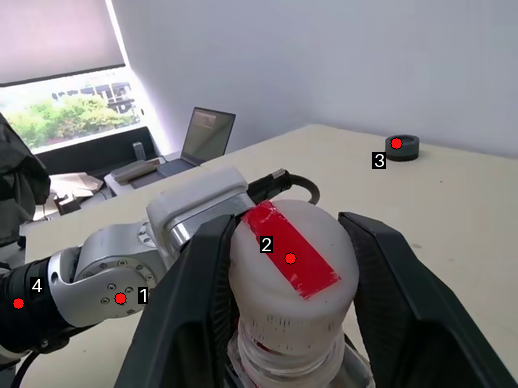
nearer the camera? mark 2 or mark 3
Mark 2 is in front.
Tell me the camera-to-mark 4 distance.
Looks like 21.7 cm.
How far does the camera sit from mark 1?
Estimated at 23.3 cm.
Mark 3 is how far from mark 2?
Somewhere around 63.8 cm.
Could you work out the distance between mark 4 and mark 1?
They're about 6.6 cm apart.
